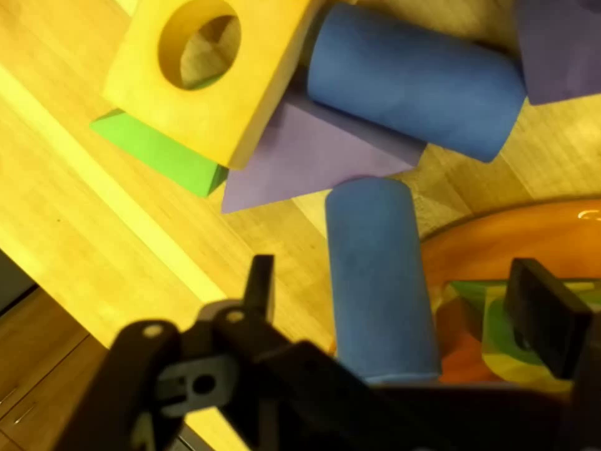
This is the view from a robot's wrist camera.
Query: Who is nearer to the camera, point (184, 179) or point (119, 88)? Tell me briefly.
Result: The closer one is point (119, 88).
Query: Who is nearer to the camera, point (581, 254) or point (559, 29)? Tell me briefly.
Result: The closer one is point (559, 29).
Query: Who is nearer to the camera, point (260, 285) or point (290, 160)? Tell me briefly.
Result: The closer one is point (260, 285).
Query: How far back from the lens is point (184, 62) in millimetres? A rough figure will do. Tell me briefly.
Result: Close to 235 mm.
